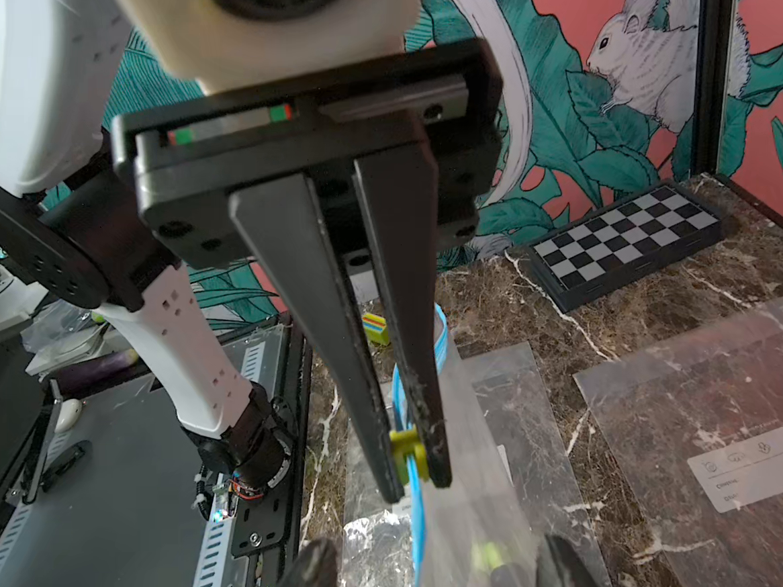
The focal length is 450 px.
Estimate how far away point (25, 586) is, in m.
0.60
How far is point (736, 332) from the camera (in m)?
0.53
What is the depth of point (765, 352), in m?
0.50
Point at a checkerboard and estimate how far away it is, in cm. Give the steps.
Location: (658, 228)
Edge pixels: (540, 280), (703, 205)
Size in the image = sqrt((703 - 540)^2 + (280 - 205)^2) = 179 px
Real size: about 24.6 cm
Depth = focal length * real size / size in the image = 450 * 24.6 / 179 = 61.8 cm
